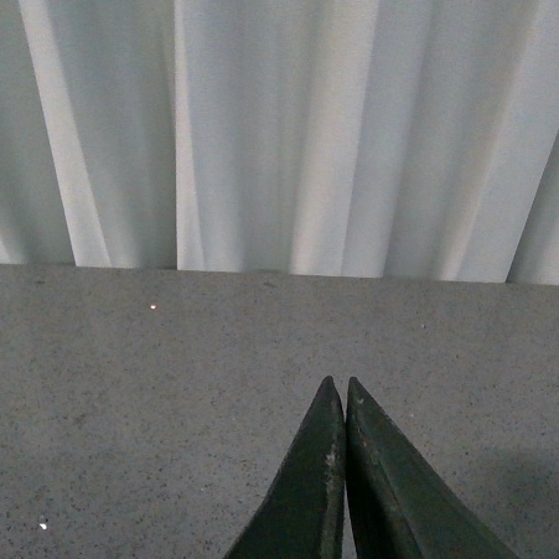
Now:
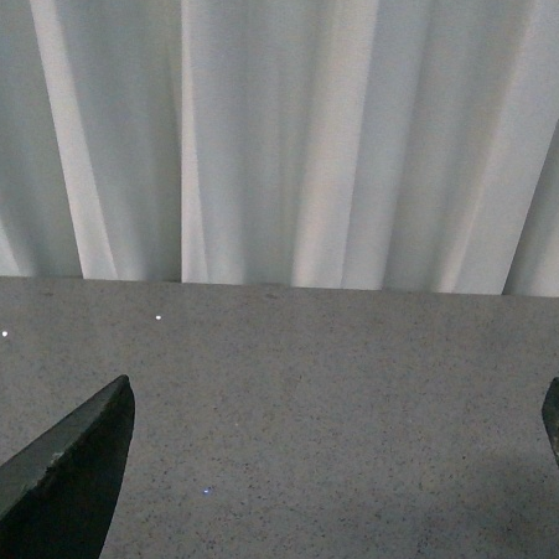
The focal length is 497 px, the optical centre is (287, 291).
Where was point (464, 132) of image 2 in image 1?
[469, 114]
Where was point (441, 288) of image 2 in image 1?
[444, 276]
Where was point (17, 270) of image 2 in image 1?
[7, 258]
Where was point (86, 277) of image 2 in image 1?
[78, 264]
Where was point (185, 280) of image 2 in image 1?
[180, 268]
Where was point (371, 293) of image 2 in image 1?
[371, 281]
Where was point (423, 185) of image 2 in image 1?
[426, 170]
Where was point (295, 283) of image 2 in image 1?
[294, 270]
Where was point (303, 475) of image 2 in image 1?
hidden
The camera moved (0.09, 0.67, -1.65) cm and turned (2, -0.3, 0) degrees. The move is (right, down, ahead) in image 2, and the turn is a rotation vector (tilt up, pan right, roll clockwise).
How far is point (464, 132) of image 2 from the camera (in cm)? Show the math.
Same point in image 1: (469, 114)
Lens distortion: small
Corrected for the turn = (469, 114) rotated by (-2, 0.3, 0) degrees = (470, 133)
Shift in x = 470 - 464 = 6 px, too small to triangulate
Depth ≈ 56.9 cm
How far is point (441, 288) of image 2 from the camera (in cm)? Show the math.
Same point in image 1: (444, 276)
Lens distortion: small
Corrected for the turn = (444, 276) rotated by (-2, 0.3, 0) degrees = (447, 293)
Shift in x = 447 - 441 = 6 px, too small to triangulate
Depth ≈ 66.9 cm
